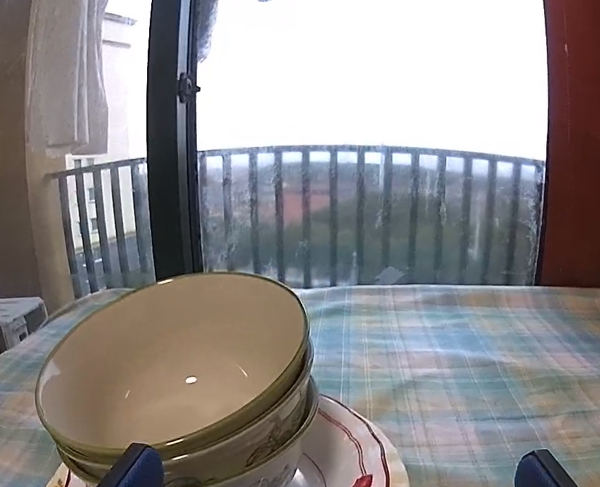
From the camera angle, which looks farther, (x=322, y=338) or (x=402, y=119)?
(x=402, y=119)

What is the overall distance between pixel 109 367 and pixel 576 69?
740 millimetres

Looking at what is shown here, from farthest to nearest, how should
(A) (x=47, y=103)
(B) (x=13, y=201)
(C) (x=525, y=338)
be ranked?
(B) (x=13, y=201) > (A) (x=47, y=103) > (C) (x=525, y=338)

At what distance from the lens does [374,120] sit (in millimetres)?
763

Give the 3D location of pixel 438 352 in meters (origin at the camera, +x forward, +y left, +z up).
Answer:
(0.435, -0.151, -0.117)

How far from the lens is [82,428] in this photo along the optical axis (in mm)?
156

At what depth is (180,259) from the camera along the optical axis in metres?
0.804

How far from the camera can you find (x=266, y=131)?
0.800m

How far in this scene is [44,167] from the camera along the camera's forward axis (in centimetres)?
176.7

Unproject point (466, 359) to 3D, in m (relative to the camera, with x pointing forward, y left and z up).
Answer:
(0.418, -0.178, -0.120)

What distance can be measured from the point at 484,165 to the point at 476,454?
2.007 feet

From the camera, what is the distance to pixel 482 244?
2.564 feet

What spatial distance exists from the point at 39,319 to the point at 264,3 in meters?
1.425

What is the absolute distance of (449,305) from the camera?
57.5 centimetres

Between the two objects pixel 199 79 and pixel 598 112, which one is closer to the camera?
pixel 598 112

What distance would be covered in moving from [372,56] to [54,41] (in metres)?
0.976

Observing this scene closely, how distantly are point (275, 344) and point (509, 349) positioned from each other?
359 millimetres

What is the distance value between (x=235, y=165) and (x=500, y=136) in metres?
0.510

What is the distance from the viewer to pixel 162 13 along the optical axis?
707 millimetres

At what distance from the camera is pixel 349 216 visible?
813 millimetres

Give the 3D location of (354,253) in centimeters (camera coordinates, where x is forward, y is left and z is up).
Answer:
(82.7, -10.6, -1.9)

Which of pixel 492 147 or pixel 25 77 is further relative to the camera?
pixel 25 77

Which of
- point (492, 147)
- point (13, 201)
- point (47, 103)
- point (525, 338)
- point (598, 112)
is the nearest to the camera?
point (525, 338)
